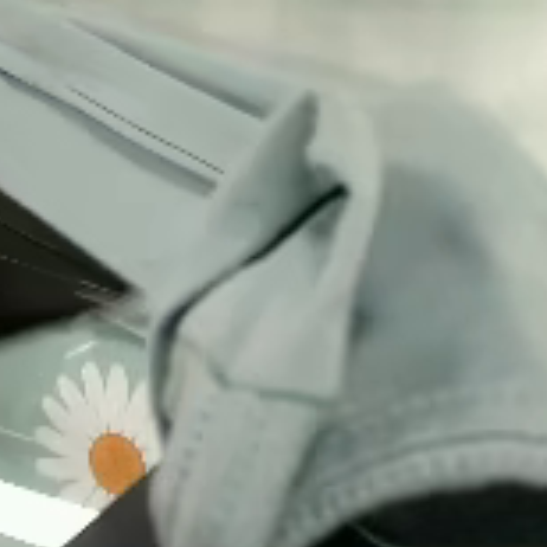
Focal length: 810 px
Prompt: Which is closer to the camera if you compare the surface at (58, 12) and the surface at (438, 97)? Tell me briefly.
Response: The surface at (438, 97), I think.

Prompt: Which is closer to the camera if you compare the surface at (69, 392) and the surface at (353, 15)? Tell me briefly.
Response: The surface at (353, 15), I think.

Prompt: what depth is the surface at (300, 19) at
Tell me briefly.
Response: Maybe 38.3 centimetres.

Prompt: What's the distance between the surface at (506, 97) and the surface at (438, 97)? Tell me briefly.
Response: I get 2.8 centimetres.

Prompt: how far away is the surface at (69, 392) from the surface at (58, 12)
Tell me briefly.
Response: Just about 21.0 centimetres.

